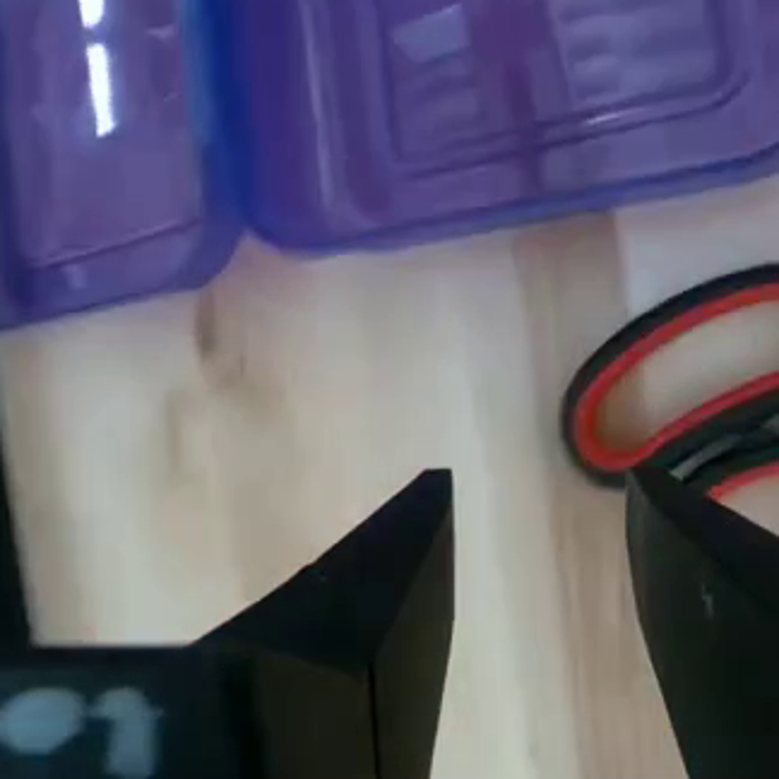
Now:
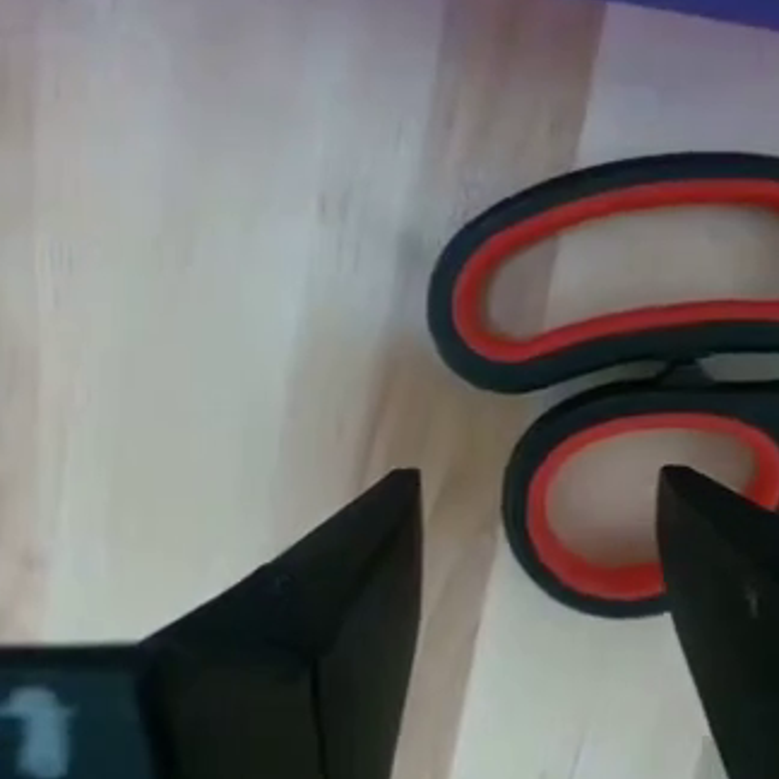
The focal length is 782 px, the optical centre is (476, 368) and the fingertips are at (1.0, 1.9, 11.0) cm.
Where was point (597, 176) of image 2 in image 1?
[651, 318]
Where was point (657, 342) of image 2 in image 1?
[730, 419]
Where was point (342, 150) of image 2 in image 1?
[476, 358]
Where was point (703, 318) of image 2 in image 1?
[757, 392]
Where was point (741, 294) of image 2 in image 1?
out of view
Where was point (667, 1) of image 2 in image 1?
[646, 201]
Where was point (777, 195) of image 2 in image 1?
[774, 292]
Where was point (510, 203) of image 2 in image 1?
[596, 356]
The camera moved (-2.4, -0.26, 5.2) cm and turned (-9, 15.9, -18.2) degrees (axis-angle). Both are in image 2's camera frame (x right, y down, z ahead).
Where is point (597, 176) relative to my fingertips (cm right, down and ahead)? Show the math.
Same point in image 1: (651, 318)
Lens distortion: small
With the camera's turn undone = (651, 318) rotated by (9, -15.9, 18.2) degrees = (462, 220)
Disparity in x = 462 − 597 = -135 px
Pixels from centre = 462 − 476 = -14 px
Depth = (focal length × move right − pixels from centre × move ahead) ÷ disparity = (782 × (-2.4) − (-14) × 5.2) ÷ (-135) = (-1876.8 − (-72.8)) ÷ (-135) = -1804 ÷ (-135) = 13.4 cm
Right of the camera = (x − centre x) × depth ÷ focal length = (597 − 476) × 13.4 ÷ 782 = 2.1 cm
Down from the camera = (y − centre y) × depth ÷ focal length = (176 − 368) × 13.4 ÷ 782 = -3.3 cm
From the fingertips = (right, down, depth) − fingertips = (2.1, -3.3, 13.4) − (1.0, 1.9, 11.0) = (1.1, -5.2, 2.4) cm
Between the fingers? no
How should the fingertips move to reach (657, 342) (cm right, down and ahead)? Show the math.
Same point in image 1: (730, 419)
Lens distortion: small
With the camera's turn undone = (730, 419) rotated by (9, -15.9, 18.2) degrees = (499, 337)
Disparity in x = 499 − 657 = -158 px
Pixels from centre = 499 − 476 = 23 px
Depth = (focal length × move right − pixels from centre × move ahead) ÷ disparity = (782 × (-2.4) − 23 × 5.2) ÷ (-158) = (-1876.8 − 119.6) ÷ (-158) = -1996.4 ÷ (-158) = 12.6 cm
Right of the camera = (x − centre x) × depth ÷ focal length = (657 − 476) × 12.6 ÷ 782 = 2.9 cm
Down from the camera = (y − centre y) × depth ÷ focal length = (342 − 368) × 12.6 ÷ 782 = -0.4 cm
From the fingertips = (right, down, depth) − fingertips = (2.9, -0.4, 12.6) − (1.0, 1.9, 11.0) = (1.9, -2.3, 1.6) cm
Between the fingers? no
